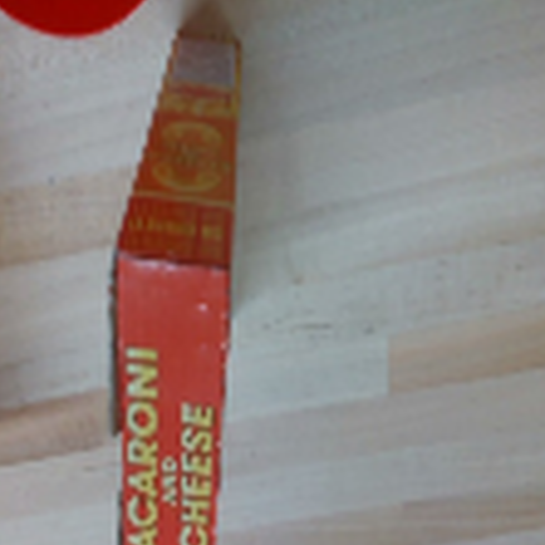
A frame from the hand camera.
camera to the surface at <218, 365> distance pls
[cm] A rough figure will do.
=> 19 cm
camera to the surface at <223, 31> distance pls
[cm] A rough figure will do.
=> 31 cm
camera to the surface at <95, 85> distance pls
[cm] A rough figure will do.
=> 32 cm
camera to the surface at <85, 400> distance pls
[cm] A rough figure will do.
=> 40 cm
camera to the surface at <463, 287> distance pls
[cm] A rough figure will do.
=> 38 cm
